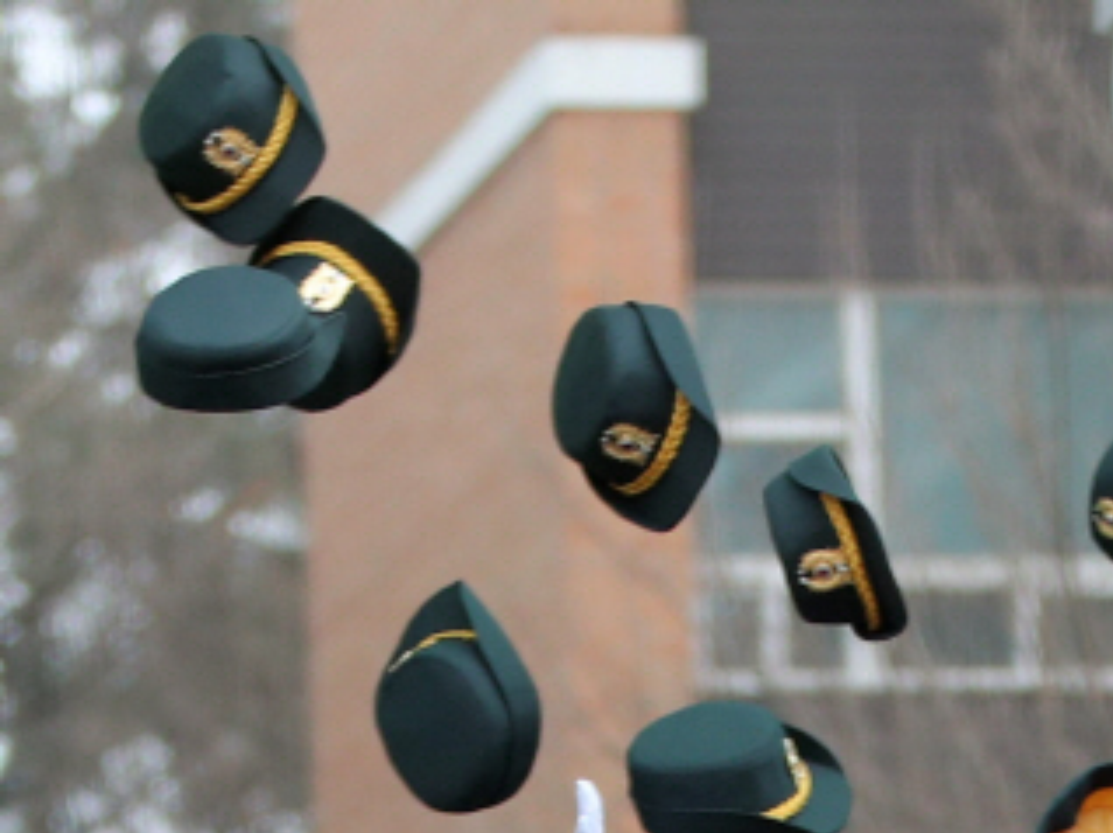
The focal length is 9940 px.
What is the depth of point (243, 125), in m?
15.63
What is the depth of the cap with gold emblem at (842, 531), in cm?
1606.2
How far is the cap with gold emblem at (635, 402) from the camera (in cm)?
1595.3
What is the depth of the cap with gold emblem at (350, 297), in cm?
1579.7
